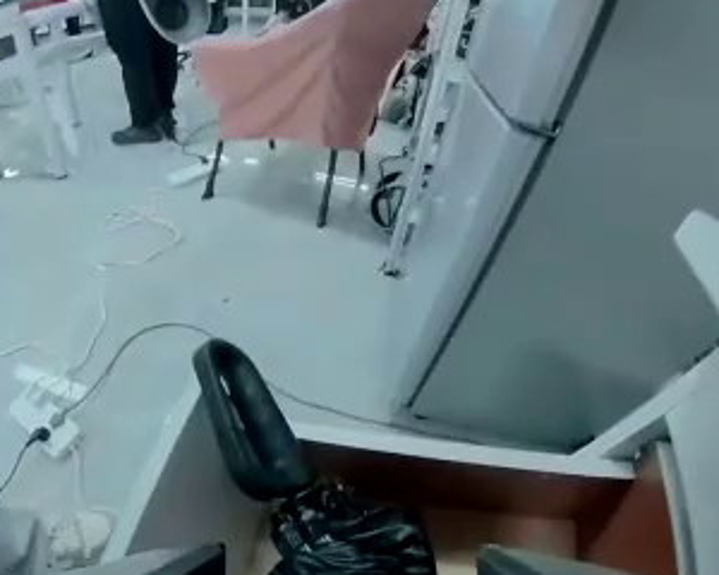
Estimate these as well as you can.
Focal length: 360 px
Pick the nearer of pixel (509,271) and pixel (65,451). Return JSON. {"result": "pixel (509,271)"}
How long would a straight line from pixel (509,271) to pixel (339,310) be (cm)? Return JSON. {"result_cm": 64.2}
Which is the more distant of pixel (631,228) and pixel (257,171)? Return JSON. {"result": "pixel (257,171)"}
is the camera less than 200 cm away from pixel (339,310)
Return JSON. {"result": true}
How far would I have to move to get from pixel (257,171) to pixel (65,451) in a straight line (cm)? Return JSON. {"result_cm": 135.5}
